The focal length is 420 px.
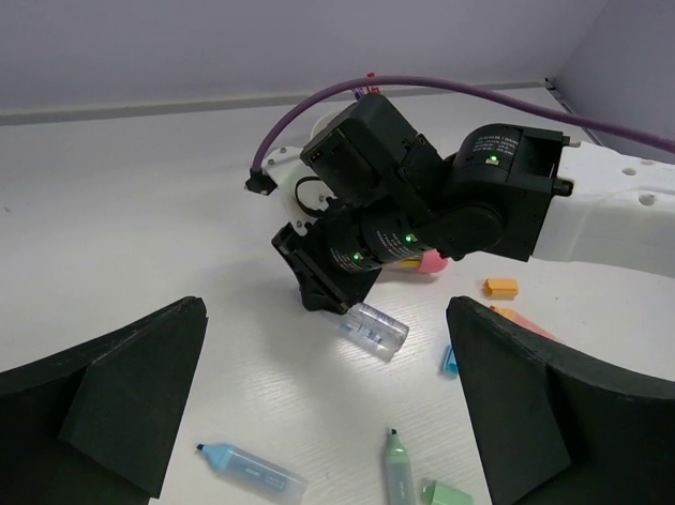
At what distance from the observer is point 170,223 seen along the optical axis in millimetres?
492

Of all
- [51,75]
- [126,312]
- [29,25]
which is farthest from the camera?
[51,75]

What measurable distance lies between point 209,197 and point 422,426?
1.190 feet

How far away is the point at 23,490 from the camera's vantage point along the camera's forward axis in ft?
0.23

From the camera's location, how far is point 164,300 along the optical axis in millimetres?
439

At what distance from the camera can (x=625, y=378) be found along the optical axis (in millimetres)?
73

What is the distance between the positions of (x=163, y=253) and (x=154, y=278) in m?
0.03

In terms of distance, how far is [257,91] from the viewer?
0.66 m

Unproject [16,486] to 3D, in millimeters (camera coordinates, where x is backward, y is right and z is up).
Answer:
(-69, -53, -39)

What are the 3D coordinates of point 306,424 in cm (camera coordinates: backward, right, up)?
(-39.9, -2.9, -16.5)

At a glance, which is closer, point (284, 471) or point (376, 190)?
point (376, 190)

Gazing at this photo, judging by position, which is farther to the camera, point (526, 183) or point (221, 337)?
point (221, 337)

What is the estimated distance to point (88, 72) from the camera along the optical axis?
54.8cm

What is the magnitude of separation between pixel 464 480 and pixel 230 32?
612 mm

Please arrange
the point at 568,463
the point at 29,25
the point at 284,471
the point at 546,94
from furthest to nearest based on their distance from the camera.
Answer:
the point at 546,94 → the point at 29,25 → the point at 284,471 → the point at 568,463

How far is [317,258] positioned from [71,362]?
28.1cm

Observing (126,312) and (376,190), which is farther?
(126,312)

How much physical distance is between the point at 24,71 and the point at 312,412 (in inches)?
21.26

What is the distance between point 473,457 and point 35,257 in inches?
19.46

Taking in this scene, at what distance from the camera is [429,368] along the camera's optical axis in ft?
1.50

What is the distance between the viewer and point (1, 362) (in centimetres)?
37.6

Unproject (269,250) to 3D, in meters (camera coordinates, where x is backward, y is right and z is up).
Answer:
(-0.499, -0.081, 0.002)

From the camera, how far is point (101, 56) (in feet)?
1.76
